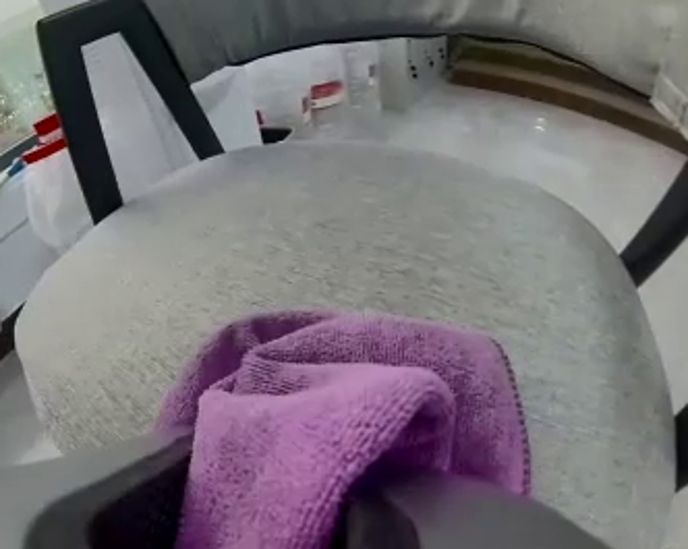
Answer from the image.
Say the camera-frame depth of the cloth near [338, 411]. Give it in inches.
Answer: 3.3 inches
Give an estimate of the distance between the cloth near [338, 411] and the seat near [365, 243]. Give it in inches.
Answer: 5.3 inches
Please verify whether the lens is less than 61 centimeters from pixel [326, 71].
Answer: Nope
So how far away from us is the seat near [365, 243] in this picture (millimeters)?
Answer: 205 millimeters
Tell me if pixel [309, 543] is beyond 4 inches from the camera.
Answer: Nope
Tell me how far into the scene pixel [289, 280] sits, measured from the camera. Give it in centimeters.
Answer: 18.0 centimeters
